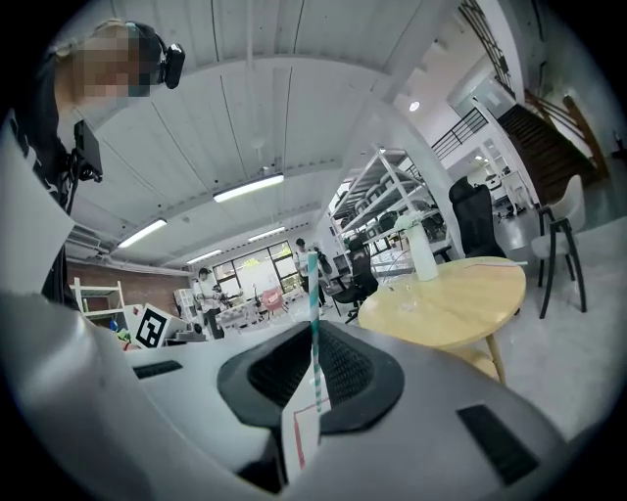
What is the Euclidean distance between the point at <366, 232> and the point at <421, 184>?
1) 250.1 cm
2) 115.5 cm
2)
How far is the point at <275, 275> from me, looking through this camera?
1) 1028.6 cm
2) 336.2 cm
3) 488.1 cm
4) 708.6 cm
3)
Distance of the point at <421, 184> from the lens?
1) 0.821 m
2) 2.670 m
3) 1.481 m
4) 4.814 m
3)
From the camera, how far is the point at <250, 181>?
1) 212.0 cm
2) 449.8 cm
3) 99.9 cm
1)
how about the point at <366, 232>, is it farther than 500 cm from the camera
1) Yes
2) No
2)
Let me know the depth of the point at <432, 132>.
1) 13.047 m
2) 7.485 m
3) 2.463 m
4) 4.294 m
4)
